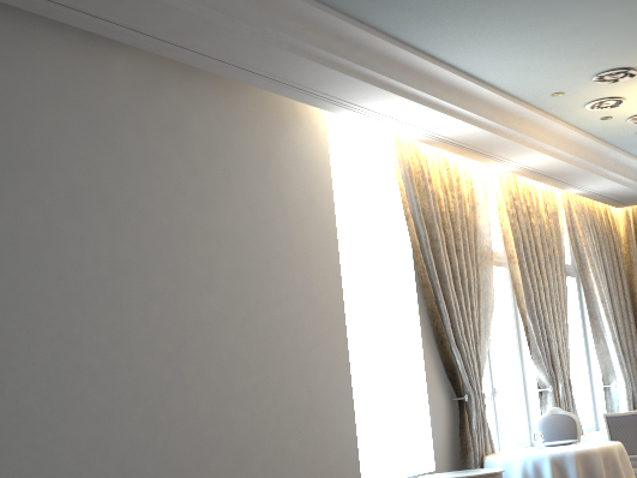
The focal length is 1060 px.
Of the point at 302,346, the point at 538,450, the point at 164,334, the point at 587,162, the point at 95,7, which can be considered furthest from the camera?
the point at 587,162

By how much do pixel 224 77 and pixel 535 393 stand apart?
6.30 m

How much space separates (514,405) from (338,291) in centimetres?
446

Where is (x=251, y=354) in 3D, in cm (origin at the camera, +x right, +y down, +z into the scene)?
(-52, 90, 831)

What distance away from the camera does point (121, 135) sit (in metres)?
7.53

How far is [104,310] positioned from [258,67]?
2.24 metres

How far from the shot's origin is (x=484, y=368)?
37.4 feet

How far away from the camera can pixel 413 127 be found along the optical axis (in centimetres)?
1026

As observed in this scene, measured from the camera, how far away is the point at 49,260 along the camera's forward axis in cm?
680

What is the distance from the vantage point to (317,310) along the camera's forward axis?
9.17 meters

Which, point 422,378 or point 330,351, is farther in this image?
point 422,378

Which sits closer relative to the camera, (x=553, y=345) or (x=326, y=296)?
(x=326, y=296)

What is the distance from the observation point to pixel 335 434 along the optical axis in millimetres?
9081

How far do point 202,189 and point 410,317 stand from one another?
3344mm

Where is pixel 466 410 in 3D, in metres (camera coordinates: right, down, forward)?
(1.52, 1.77, 10.89)

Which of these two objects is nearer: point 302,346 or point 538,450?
point 302,346

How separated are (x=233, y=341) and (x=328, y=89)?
2.23 m

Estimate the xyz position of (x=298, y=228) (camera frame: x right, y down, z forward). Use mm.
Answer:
(-170, -86, 9139)

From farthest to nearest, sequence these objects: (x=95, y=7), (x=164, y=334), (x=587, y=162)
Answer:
(x=587, y=162), (x=164, y=334), (x=95, y=7)

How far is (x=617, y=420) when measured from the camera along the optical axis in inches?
462

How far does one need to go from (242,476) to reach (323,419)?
3.87 feet

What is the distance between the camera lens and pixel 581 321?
14991mm

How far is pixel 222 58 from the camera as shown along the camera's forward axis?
25.7 ft
